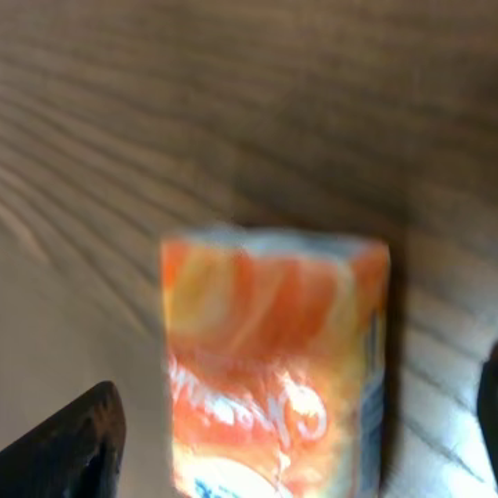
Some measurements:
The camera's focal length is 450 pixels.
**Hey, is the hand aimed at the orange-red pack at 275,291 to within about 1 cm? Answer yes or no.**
No.

